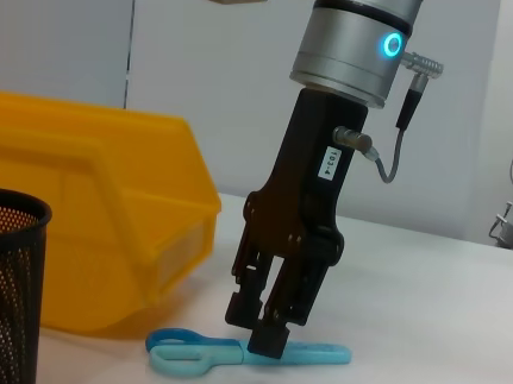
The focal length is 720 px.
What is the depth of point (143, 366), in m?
0.410
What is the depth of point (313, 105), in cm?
40.6
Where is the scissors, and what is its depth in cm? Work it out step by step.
Position in the image: (245, 351)
Edges: (147, 350), (337, 364)
Span in the image = √((337 − 147)² + (364 − 350)²) = 191 px
Real span ≈ 11.5 cm
Depth = focal length × real span / span in the image = 720 × 11.5 / 191 = 43.4 cm
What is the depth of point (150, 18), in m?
0.864
